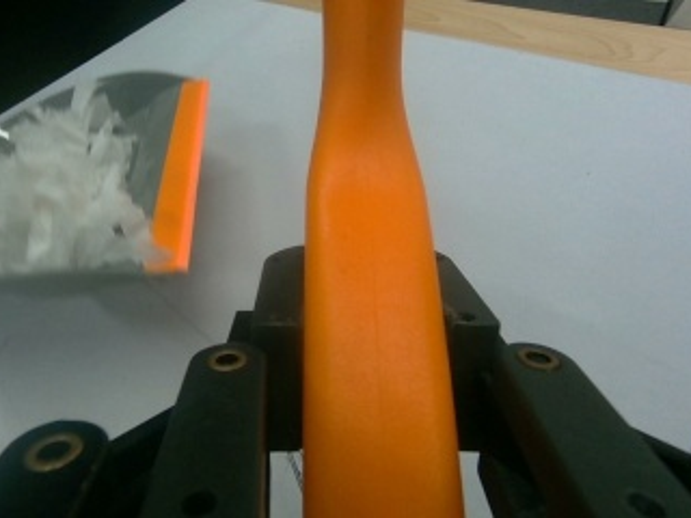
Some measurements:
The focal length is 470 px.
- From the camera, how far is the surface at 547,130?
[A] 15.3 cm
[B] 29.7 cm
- B
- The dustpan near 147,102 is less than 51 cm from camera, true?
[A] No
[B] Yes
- B
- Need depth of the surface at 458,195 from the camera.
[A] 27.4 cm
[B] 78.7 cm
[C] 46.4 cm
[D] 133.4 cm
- A
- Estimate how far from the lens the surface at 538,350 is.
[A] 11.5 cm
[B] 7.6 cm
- B
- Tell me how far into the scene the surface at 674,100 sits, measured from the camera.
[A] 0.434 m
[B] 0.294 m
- B
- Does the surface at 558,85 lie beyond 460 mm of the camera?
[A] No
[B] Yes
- A
